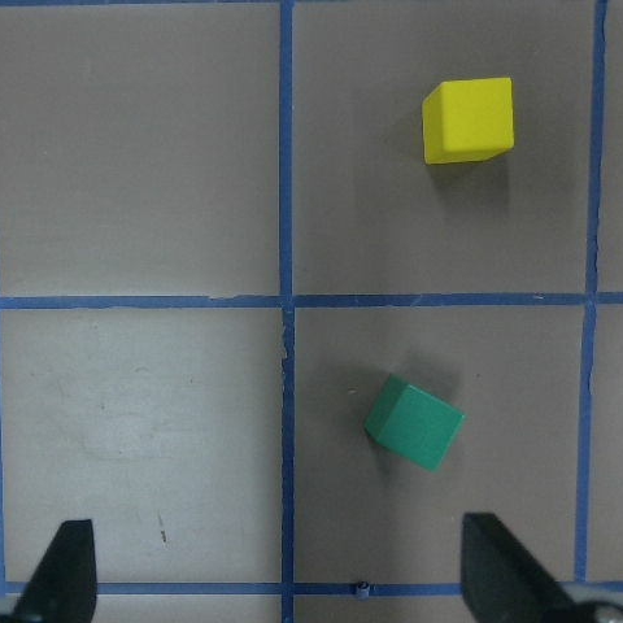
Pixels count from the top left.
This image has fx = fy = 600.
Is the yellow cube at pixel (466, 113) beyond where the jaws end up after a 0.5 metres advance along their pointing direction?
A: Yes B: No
B
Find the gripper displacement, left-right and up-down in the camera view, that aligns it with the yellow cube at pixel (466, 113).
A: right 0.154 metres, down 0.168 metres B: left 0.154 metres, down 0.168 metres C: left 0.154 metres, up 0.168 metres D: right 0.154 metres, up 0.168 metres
D
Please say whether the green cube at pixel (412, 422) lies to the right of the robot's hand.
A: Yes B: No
A
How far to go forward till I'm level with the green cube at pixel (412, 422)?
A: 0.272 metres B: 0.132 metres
A
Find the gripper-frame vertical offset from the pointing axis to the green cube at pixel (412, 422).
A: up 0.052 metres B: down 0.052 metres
B
